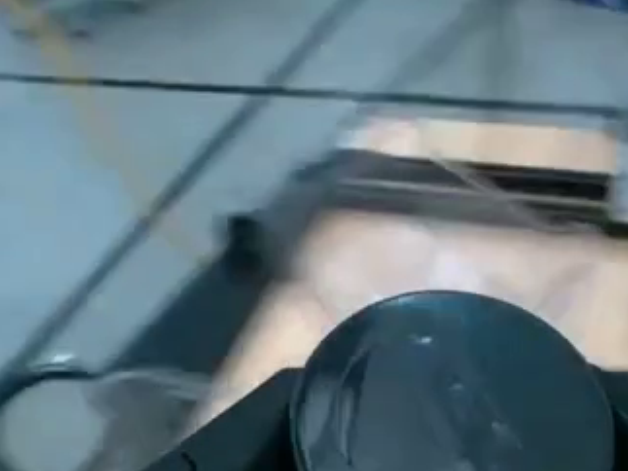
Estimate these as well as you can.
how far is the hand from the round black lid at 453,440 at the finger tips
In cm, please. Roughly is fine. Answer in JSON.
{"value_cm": 3}
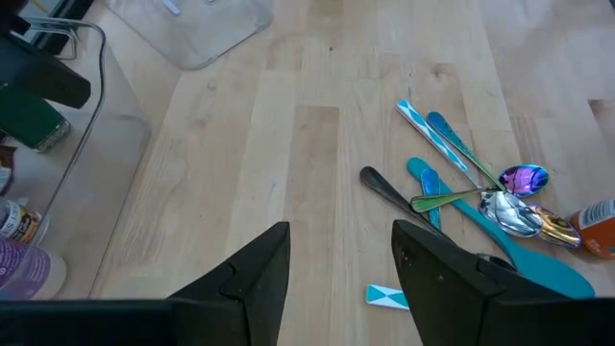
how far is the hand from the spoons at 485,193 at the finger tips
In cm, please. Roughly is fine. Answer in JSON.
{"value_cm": 24}
